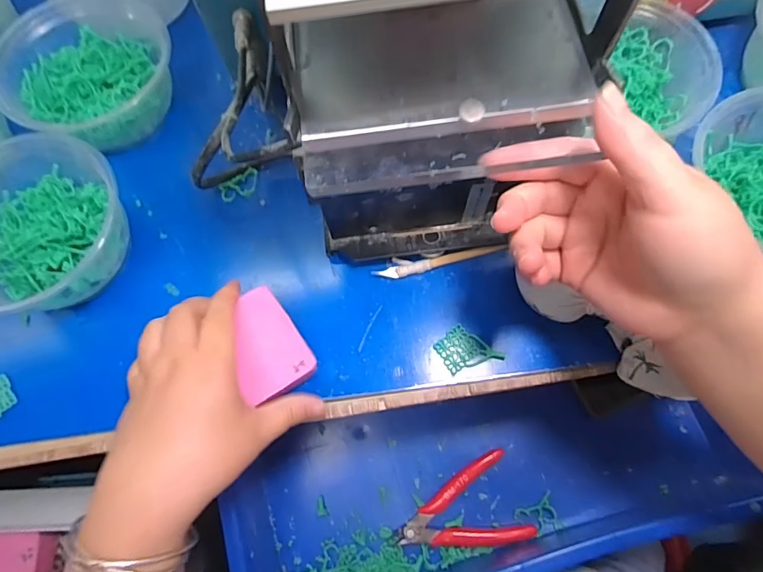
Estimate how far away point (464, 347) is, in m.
0.32
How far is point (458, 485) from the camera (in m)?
0.40
